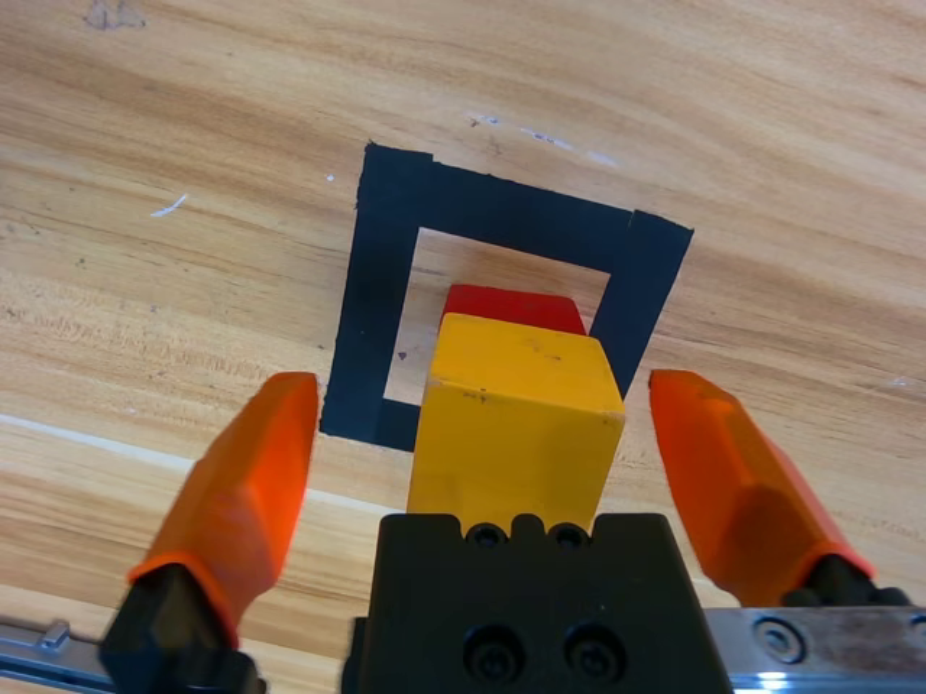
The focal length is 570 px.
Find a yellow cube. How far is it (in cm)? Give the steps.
Pixel: (523, 411)
Edge pixels: (422, 415), (615, 450)
Size in pixels = sqrt((615 - 422)^2 + (450 - 415)^2) = 196 px
True size: about 3.9 cm
Distance from the camera = focal length * true size / size in pixels = 570 * 3.9 / 196 = 11.3 cm
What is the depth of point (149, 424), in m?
0.212
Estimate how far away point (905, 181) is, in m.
0.164
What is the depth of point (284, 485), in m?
0.113
